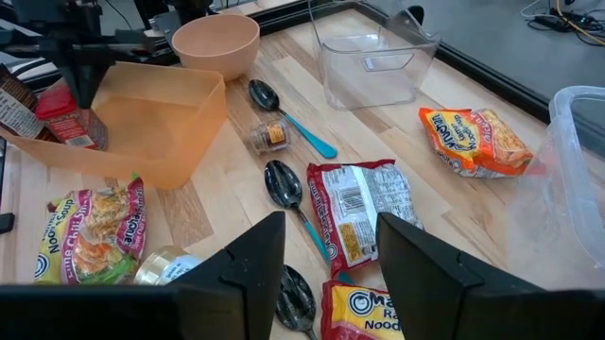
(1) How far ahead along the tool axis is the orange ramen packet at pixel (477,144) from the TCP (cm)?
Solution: 26.4 centimetres
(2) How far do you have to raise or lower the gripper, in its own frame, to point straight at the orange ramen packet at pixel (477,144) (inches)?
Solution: down 1.7 inches
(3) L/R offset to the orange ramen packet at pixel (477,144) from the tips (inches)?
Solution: right 8.0 inches
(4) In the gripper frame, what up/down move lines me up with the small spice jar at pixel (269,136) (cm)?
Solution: down 4.7 centimetres
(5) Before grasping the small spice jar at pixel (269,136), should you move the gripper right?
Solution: no
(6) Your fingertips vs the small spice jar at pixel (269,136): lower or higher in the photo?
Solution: lower
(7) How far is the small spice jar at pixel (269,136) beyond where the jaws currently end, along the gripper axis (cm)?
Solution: 31.2 centimetres
